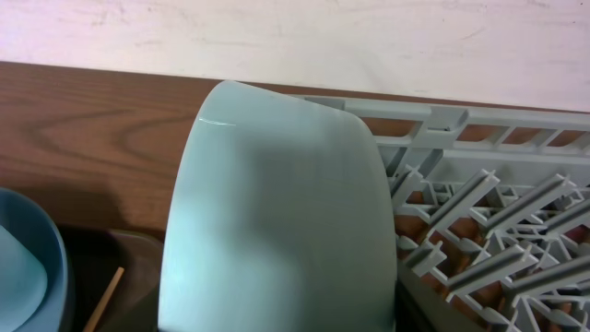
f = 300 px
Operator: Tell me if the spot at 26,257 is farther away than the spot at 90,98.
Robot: no
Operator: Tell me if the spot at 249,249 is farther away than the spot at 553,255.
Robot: no
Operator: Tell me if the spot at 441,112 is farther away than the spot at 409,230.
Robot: no
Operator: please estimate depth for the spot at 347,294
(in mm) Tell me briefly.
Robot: 66 mm or so.
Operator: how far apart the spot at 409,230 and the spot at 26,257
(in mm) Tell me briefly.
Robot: About 288 mm apart.
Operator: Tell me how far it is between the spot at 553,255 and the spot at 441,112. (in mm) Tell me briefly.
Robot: The distance is about 169 mm.
